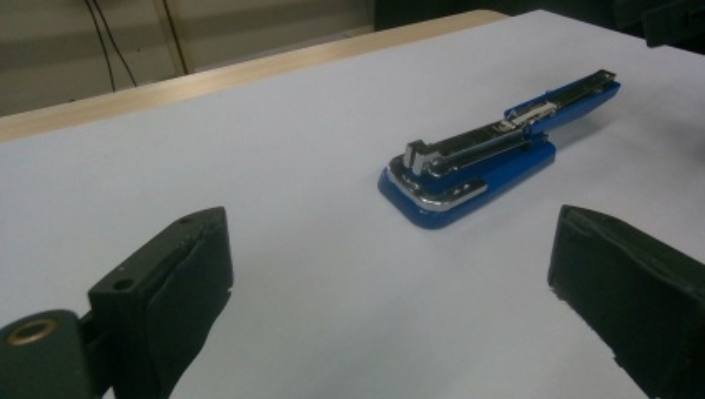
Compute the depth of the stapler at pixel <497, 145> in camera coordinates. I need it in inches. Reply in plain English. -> Roughly 9 inches.
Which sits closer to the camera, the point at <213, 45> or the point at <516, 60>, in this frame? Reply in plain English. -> The point at <516, 60> is the nearer one.
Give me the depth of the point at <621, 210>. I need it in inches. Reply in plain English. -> About 9 inches.
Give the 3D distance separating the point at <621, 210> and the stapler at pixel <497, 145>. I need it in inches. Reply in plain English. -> Around 3 inches, point to point.
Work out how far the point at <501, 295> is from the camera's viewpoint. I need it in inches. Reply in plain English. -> Approximately 7 inches.
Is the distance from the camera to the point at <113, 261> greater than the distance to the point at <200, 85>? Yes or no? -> no
